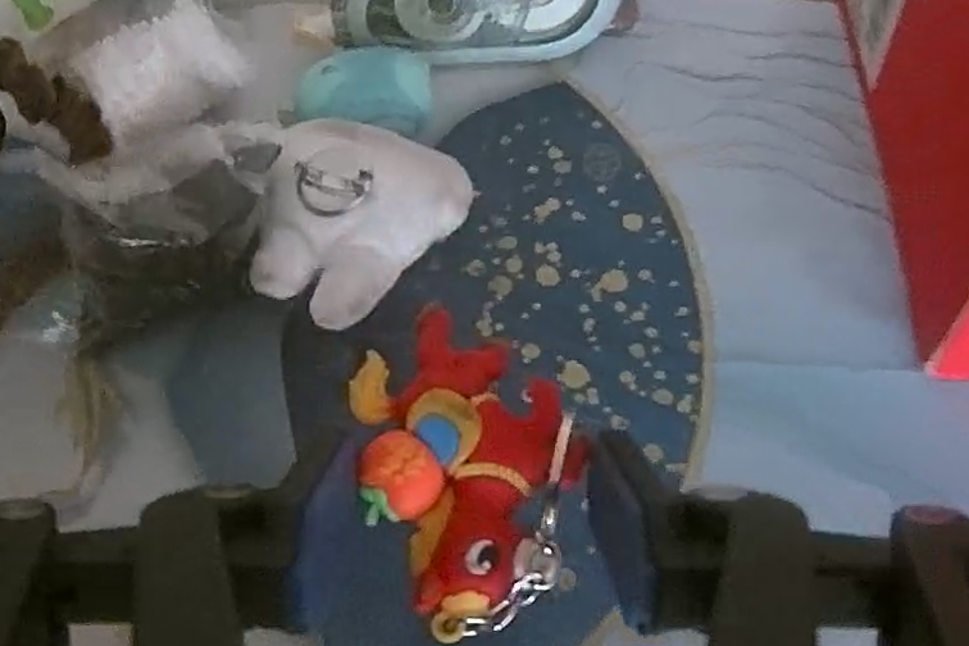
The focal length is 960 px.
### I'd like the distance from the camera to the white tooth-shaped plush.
Looks like 225 millimeters.

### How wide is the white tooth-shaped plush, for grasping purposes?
Around 41 millimeters across.

